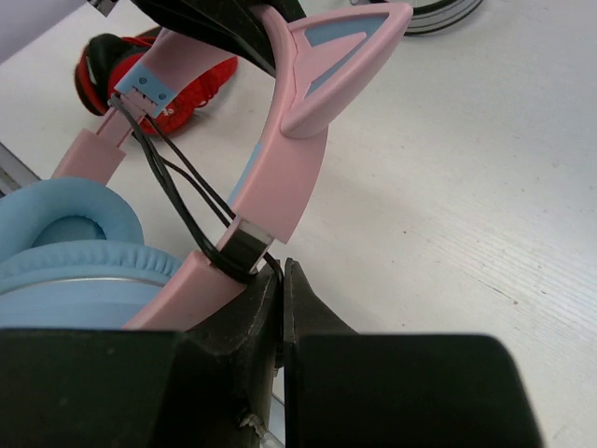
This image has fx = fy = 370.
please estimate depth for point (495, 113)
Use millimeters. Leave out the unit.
343
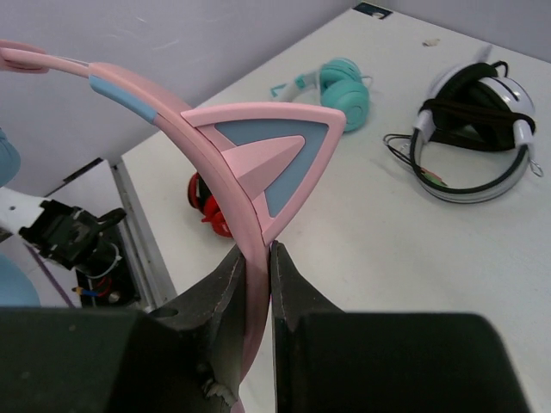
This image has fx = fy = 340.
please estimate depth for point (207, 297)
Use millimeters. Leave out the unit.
84
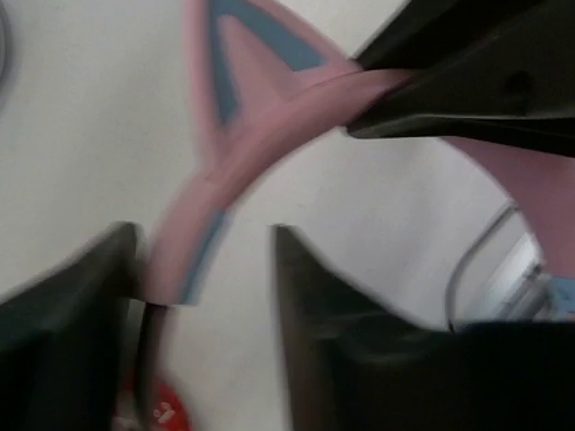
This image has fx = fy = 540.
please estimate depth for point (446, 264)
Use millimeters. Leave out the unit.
390
